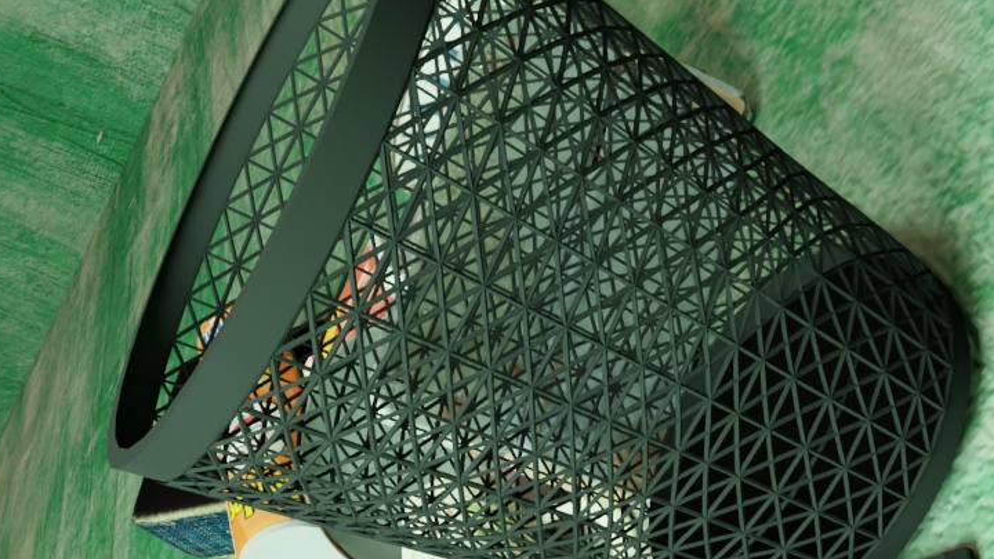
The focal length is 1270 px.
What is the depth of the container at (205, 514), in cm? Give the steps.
Opposite edges: (299, 327), (227, 555)
Physical size ≈ 17.4 cm
Size in the image = √((299 - 227)² + (555 - 327)²) = 239 px
Depth = focal length · physical size / size in the image = 1270 · 17.4 / 239 = 92.5 cm
